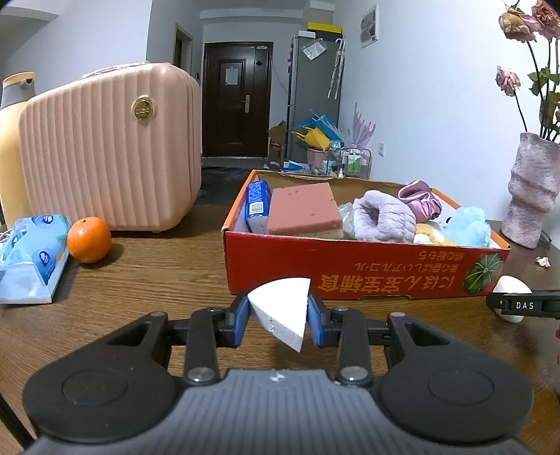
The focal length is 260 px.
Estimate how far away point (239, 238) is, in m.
0.218
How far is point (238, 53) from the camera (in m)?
3.622
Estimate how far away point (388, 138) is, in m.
1.540
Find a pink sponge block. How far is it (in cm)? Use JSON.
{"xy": [306, 210], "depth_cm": 25.5}
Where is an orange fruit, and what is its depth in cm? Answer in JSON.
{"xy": [88, 240], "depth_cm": 25.2}
